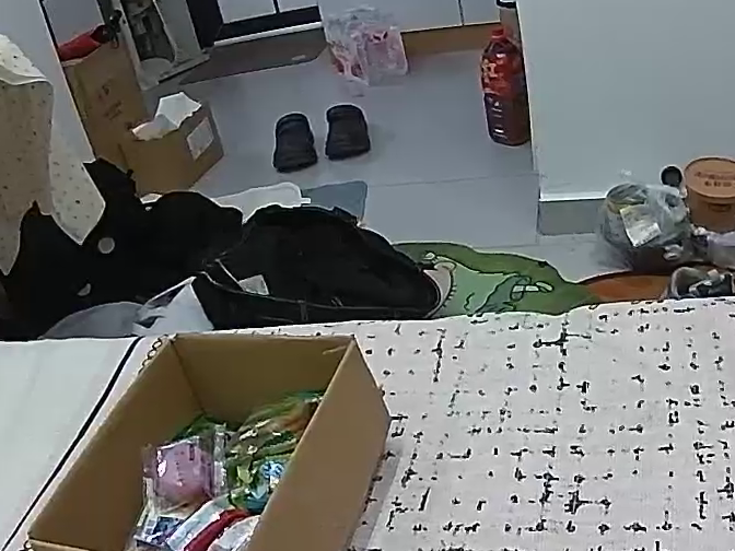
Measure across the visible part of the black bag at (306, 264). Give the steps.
Actual size ≈ 35.9 cm
Opposite edges: (204, 269), (410, 259)
Size in the image = √((410 − 204)² + (269 − 259)²) = 206 px
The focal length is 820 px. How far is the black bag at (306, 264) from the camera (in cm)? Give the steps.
Distance from the camera = focal length × actual size ÷ size in the image = 820 × 35.9 ÷ 206 = 142.9 cm
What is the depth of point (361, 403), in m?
0.54
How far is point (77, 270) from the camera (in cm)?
158.1
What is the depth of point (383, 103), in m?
2.33
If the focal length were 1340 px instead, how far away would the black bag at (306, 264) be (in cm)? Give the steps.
Distance from the camera = focal length × actual size ÷ size in the image = 1340 × 35.9 ÷ 206 = 233.5 cm
